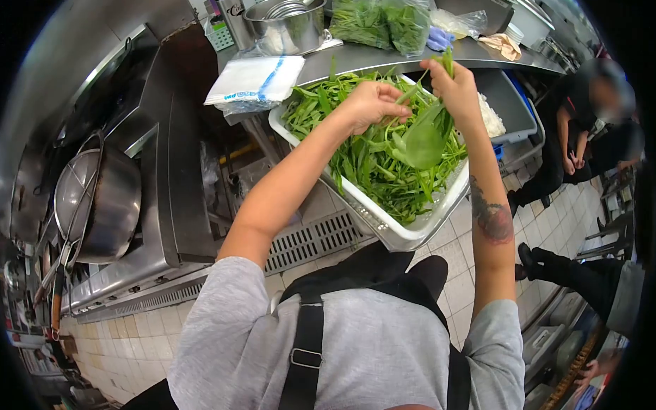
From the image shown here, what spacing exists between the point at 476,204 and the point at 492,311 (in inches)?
6.23

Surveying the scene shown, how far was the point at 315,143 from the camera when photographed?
28.3 cm

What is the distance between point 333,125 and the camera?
277mm

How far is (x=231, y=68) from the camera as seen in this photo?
424 mm

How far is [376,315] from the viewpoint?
0.242 m

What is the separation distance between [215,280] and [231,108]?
1.135 ft

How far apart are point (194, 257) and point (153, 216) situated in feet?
0.508

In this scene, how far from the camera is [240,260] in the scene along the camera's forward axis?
240 mm

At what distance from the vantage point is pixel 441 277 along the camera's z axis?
0.625 metres

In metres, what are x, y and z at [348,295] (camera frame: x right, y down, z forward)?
(0.028, 0.118, 0.265)

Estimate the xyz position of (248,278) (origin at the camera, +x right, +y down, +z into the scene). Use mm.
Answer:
(-90, 83, 225)

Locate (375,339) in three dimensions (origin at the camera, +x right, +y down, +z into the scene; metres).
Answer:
(0.057, 0.154, 0.212)

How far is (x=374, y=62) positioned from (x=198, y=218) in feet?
2.286

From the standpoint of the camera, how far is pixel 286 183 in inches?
11.46

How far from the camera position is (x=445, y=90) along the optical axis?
0.245m

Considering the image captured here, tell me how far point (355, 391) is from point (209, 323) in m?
0.145

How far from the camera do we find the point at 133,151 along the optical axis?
452 millimetres

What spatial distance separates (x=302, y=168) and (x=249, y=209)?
0.310 feet
